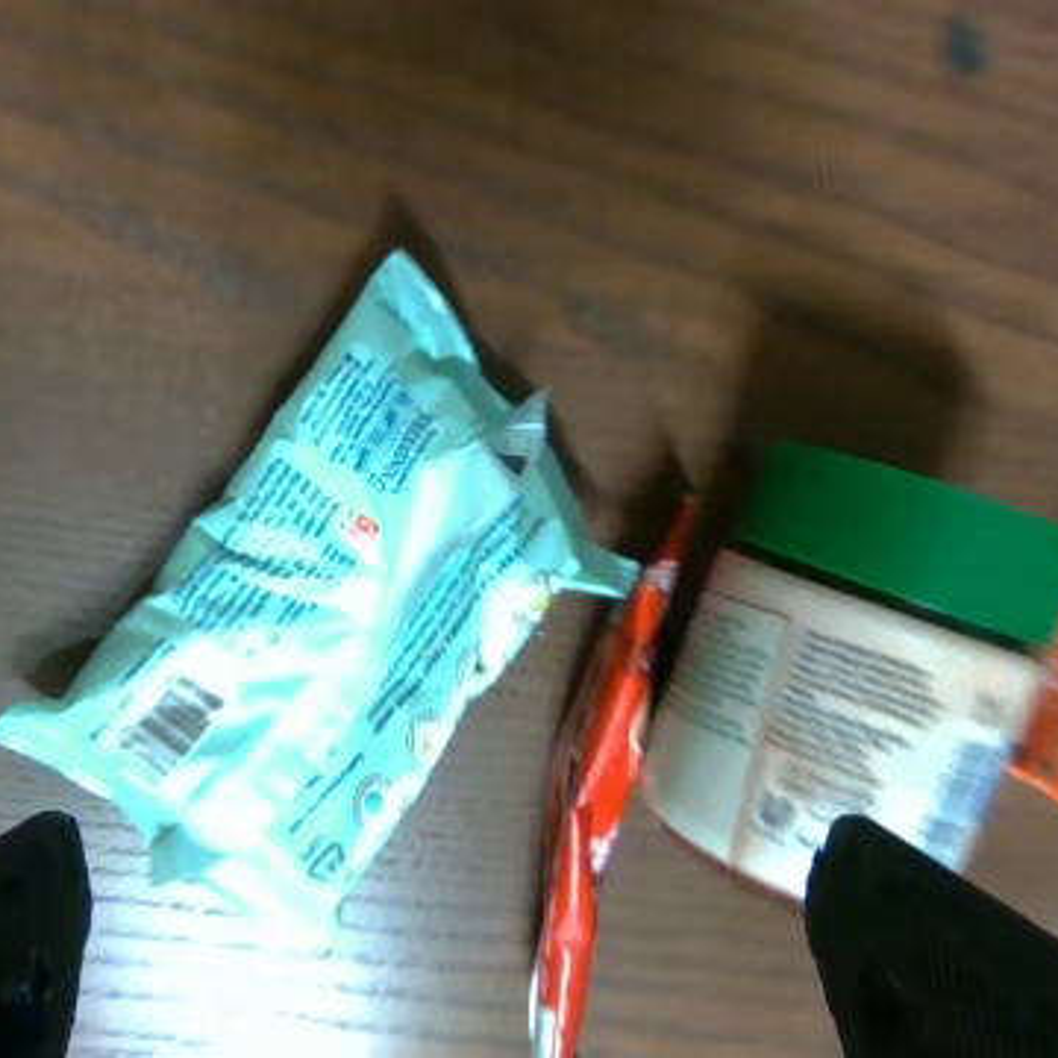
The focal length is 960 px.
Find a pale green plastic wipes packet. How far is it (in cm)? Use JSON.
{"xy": [280, 680], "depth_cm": 19.4}
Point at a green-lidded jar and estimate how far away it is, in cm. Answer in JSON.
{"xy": [889, 583], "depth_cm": 17.0}
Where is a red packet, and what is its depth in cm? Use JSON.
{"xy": [601, 739], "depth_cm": 20.9}
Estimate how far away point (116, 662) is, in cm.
19.1
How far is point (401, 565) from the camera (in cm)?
19.3
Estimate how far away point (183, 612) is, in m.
0.189
